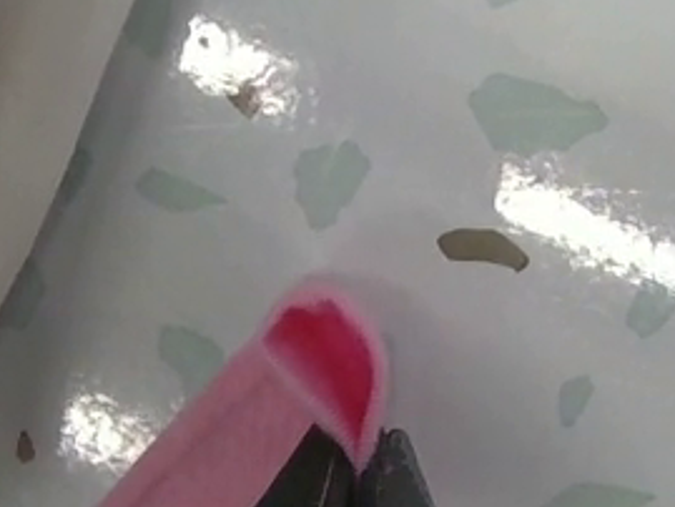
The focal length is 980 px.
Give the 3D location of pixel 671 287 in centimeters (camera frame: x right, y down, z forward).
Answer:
(5.3, 0.5, 15.0)

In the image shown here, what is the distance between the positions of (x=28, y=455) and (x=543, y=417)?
0.08m

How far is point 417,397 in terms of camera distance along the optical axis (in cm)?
15.6

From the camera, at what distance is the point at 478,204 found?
0.15 metres

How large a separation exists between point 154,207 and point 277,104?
0.082 ft

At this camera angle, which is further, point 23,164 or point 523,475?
point 523,475

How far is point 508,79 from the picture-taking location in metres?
0.15

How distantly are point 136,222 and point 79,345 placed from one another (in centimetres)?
2.2

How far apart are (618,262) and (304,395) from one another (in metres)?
0.05

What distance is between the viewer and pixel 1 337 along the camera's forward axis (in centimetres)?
16.0

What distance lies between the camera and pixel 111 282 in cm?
15.7

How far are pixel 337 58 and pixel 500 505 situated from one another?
0.08 meters

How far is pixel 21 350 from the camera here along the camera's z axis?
160 mm

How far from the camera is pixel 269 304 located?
15.6 cm

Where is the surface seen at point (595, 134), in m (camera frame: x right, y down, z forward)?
(0.040, -0.018, 0.149)

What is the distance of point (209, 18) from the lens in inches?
5.97

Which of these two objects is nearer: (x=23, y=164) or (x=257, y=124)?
(x=23, y=164)

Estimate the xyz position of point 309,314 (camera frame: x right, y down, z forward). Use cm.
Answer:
(-0.4, 1.0, 15.5)

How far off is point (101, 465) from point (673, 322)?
0.311 feet

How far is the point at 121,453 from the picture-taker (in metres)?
0.16
